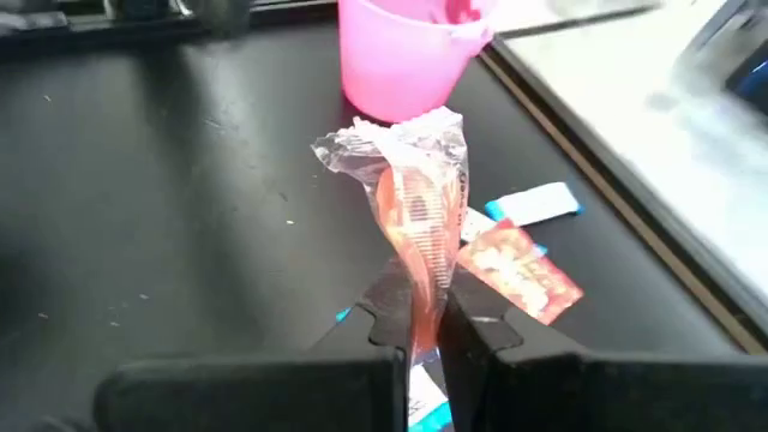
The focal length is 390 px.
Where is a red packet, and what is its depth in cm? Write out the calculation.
Position in the image: (517, 270)
Endpoints: (476, 236), (569, 306)
Size in pixels = √((569 − 476)² + (306 − 236)²) = 116 px
Physical size ≈ 8.7 cm
Distance = focal length × physical size ÷ size in pixels = 390 × 8.7 ÷ 116 = 29.2 cm
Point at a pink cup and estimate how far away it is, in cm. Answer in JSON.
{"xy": [402, 54], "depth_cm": 31.8}
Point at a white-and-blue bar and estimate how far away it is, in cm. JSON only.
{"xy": [535, 205], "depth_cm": 35.2}
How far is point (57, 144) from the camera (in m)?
0.319
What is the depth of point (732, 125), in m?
1.997
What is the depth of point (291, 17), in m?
0.464
